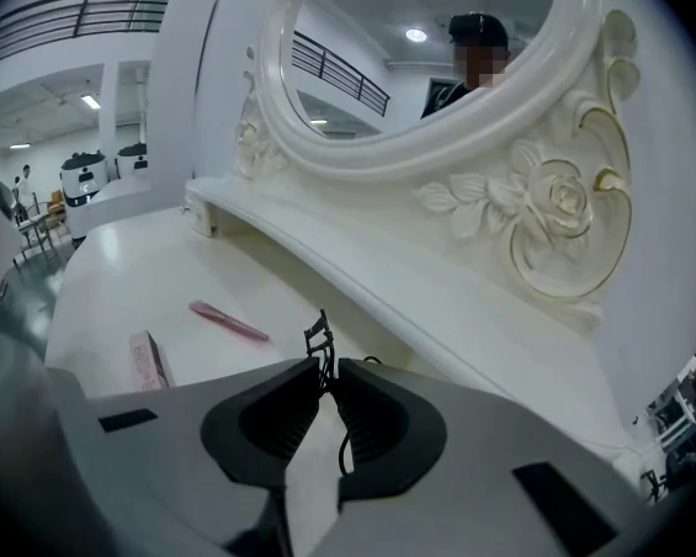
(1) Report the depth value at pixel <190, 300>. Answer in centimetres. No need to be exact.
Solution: Roughly 18 centimetres from the viewpoint.
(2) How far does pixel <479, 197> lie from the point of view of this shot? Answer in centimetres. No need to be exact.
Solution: It's about 15 centimetres away.
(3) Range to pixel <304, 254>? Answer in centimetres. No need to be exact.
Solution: About 15 centimetres from the camera.
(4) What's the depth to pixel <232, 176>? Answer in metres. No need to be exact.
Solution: It's roughly 0.36 metres from the lens.
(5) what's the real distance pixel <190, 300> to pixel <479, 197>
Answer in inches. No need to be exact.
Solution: 13 inches or so.
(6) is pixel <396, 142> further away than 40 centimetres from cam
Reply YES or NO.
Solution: NO
